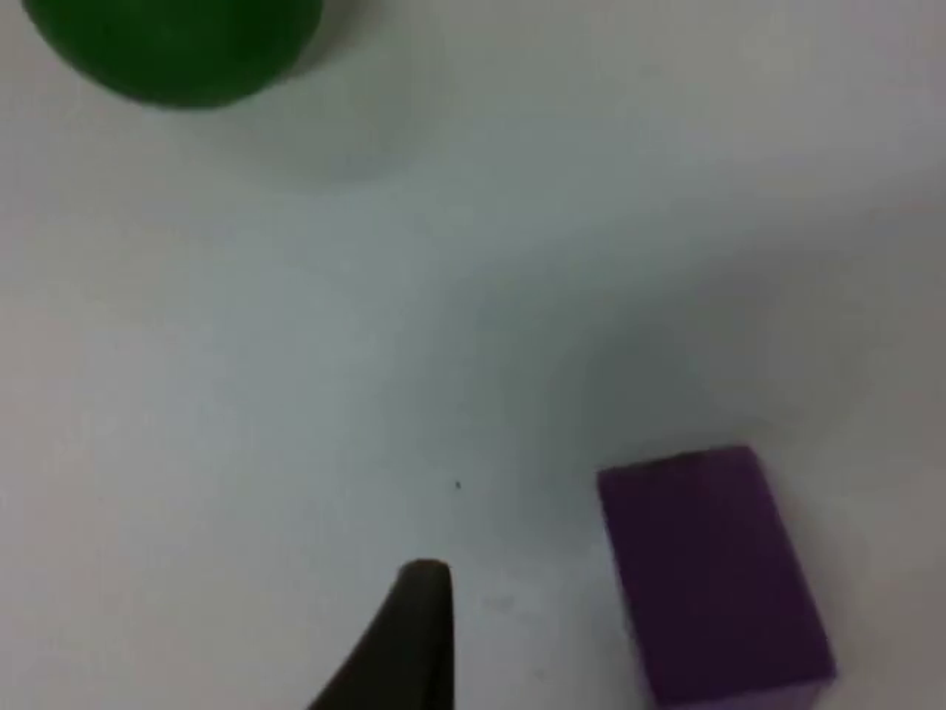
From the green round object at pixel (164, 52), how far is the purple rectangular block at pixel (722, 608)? 11.8 centimeters.
